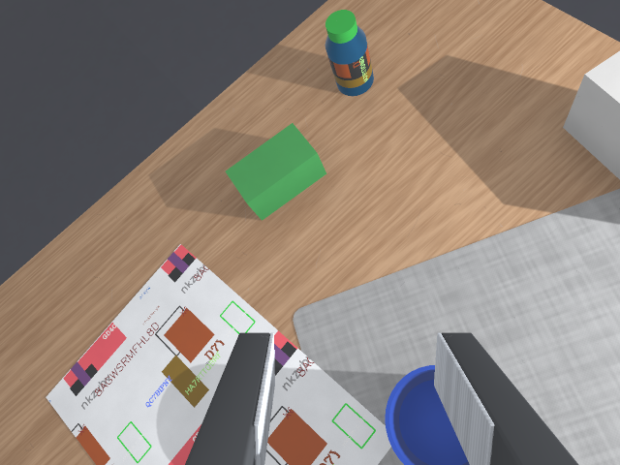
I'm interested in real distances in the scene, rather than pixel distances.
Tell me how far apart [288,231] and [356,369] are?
158 mm

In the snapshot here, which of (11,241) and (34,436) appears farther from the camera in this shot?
(11,241)

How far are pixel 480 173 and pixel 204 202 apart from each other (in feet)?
0.971

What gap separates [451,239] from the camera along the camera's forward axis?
1.530ft

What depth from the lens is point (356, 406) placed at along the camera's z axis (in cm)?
43.2

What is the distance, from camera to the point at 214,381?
47.2 centimetres

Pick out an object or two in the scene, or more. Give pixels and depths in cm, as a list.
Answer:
- mug [421,422]: 41.1 cm
- bottle [348,53]: 49.2 cm
- block [276,171]: 48.9 cm

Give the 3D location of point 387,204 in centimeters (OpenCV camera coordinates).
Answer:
(7.8, -2.8, 49.5)

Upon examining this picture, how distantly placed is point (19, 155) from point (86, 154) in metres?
0.307

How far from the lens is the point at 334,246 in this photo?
0.493 meters

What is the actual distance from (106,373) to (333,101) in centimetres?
38.2

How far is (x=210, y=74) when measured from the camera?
1.787 m

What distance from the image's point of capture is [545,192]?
0.460m

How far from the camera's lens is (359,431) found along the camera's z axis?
42.4cm

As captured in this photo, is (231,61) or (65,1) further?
(65,1)

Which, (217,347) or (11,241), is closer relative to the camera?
(217,347)

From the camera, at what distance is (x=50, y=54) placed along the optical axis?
204.7 cm

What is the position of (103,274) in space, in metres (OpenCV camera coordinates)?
(-0.232, 0.047, 0.550)
